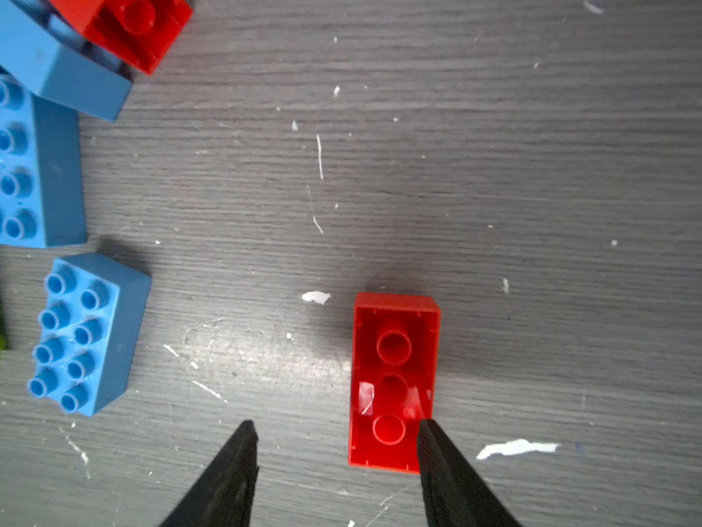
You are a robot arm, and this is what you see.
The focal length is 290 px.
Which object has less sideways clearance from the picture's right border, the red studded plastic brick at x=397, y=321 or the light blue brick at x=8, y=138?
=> The red studded plastic brick.
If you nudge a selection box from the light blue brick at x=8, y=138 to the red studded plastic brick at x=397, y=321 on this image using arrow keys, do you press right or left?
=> Right.
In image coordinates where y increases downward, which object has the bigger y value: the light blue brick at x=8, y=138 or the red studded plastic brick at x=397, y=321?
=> The red studded plastic brick.
